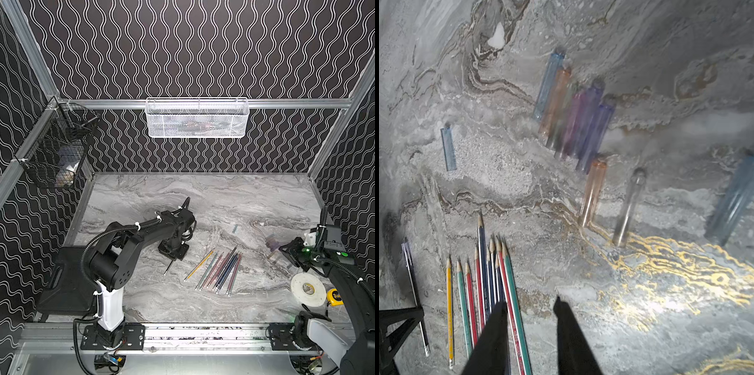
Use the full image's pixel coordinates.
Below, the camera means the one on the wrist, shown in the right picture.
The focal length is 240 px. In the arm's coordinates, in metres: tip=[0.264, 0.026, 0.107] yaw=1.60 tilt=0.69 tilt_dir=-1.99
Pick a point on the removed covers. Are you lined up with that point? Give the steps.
Removed covers: pixel (578, 120)
Spot straight below the gripper: (619, 234)
Gap right in the picture ≈ -0.034 m
Gap up in the picture ≈ 0.076 m
Picture right, in the arm's axes = (cos(yaw), sin(yaw)) = (cos(1.60), sin(1.60)) = (-0.029, 1.000)
Picture up, in the arm's axes = (-sin(yaw), cos(yaw)) = (-1.000, -0.029)
Move = gap right × picture right + gap up × picture up = -0.034 × (-0.029, 1.000) + 0.076 × (-1.000, -0.029) = (-0.075, -0.036) m
Target = tip + move = (0.264, 0.026) + (-0.075, -0.036) = (0.189, -0.010) m
Length of the move = √((-0.075)² + (-0.036)²) = 0.083 m
Lined up (within 0.02 m)? 0.083 ≥ 0.02, so no
